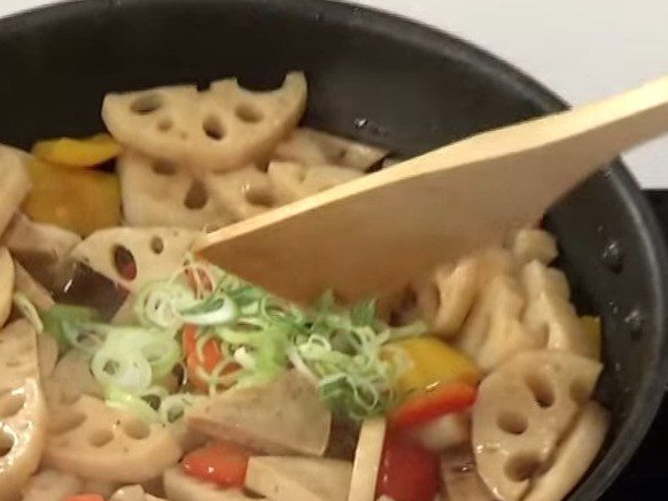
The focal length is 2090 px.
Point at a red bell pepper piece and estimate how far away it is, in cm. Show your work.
Pixel: (434, 405)
Endpoints: (388, 422), (476, 388)
Size in the image = √((476 − 388)² + (422 − 388)²) = 94 px
True size ≈ 2.7 cm
Depth = focal length × true size / size in the image = 2090 × 2.7 / 94 = 60.0 cm
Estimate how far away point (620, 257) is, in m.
0.603
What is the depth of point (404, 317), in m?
0.633
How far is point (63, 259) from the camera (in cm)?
65.0
